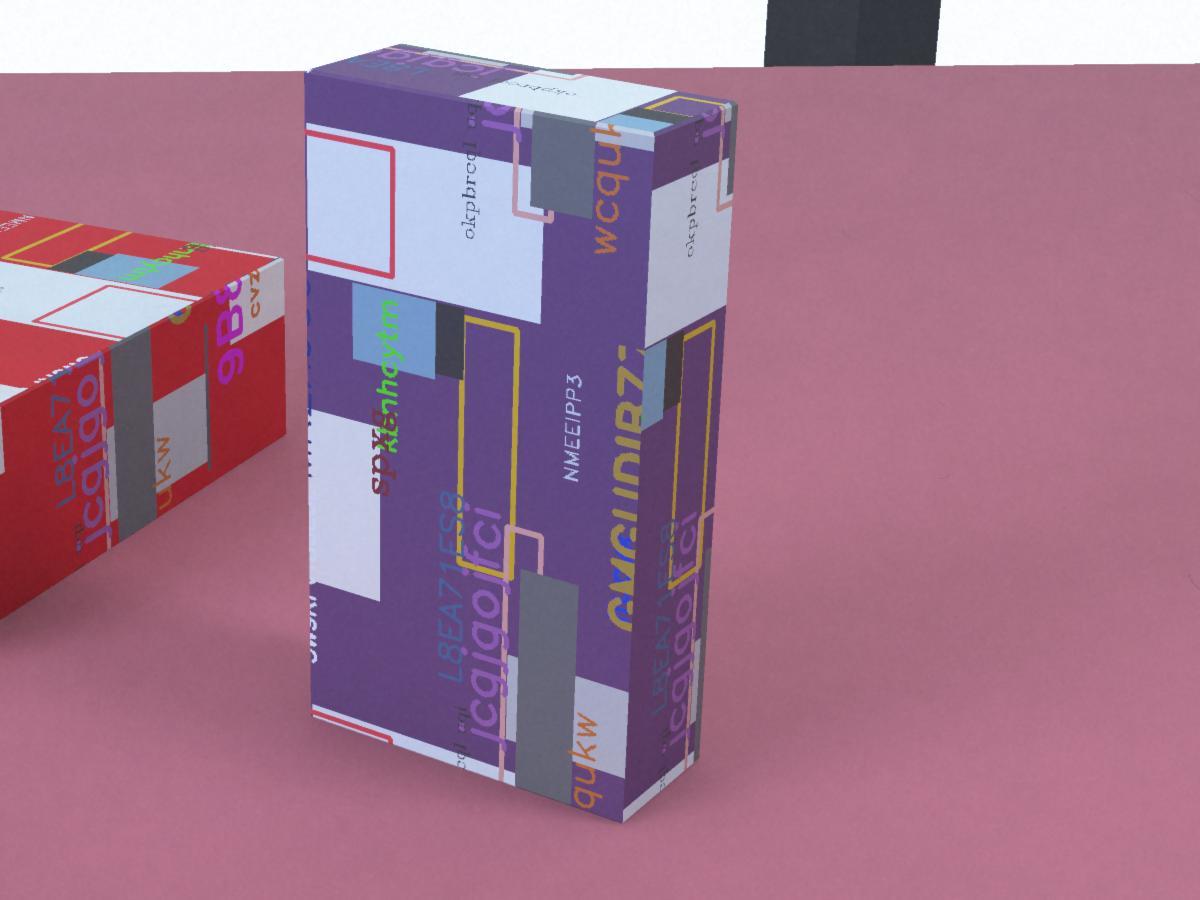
90 cm — is the box near column 514, row 414 closer than that to the camera?
Answer: yes
The box near column 514, row 414 is how far from point column 378, row 457? (Unit: cm)
Answer: around 4.3 cm
So how far is point column 484, row 707 from point column 454, row 662? (Unit: cm)
Answer: around 1.3 cm
So how far away from us is point column 454, row 662 in this picture? (Unit: cm)
Answer: around 57.1 cm
